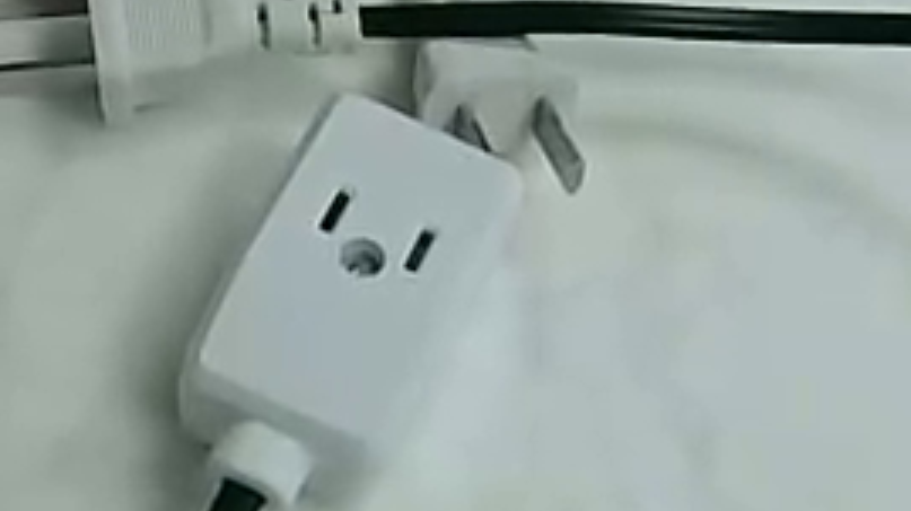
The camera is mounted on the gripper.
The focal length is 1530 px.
Would the plug near (320, 350) go between two walls 5 cm apart? True or false?
True

please estimate depth for the plug near (320, 350)
(in cm)
18.4 cm

